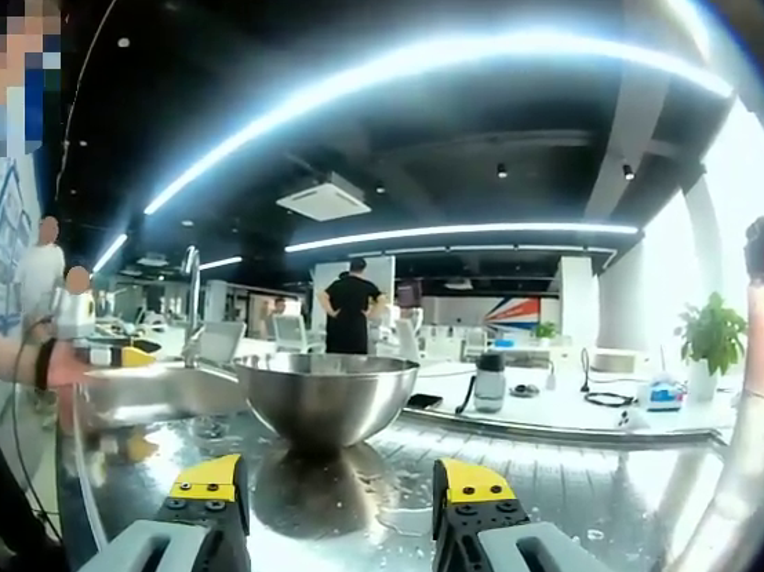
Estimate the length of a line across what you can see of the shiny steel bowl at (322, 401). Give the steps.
Real size: about 14.7 cm
Edge pixels: (247, 400), (405, 404)
Size in the image = sqrt((405 - 247)^2 + (404 - 400)^2) = 158 px
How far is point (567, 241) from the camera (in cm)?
355.2
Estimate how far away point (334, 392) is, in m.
0.225
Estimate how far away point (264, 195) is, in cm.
339.4
